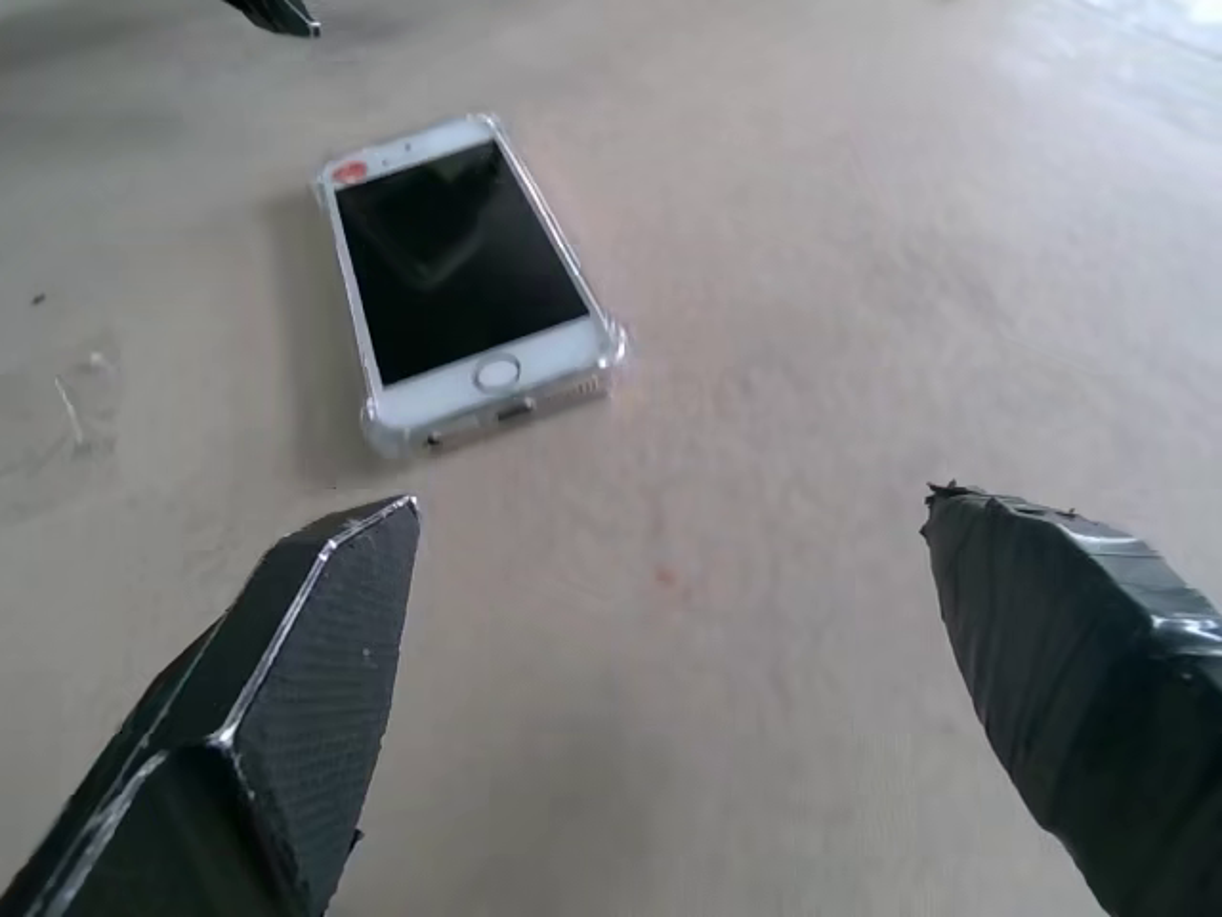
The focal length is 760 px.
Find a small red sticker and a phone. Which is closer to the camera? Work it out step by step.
Small red sticker: pixel (354, 170), depth ≈ 23.7 cm
Phone: pixel (482, 325), depth ≈ 18.8 cm
Compare the depths: 18.8 < 23.7
Closer: phone
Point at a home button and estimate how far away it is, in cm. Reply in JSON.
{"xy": [499, 373], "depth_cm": 17.7}
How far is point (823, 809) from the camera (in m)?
0.12
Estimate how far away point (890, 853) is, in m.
0.11
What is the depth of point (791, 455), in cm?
15.9
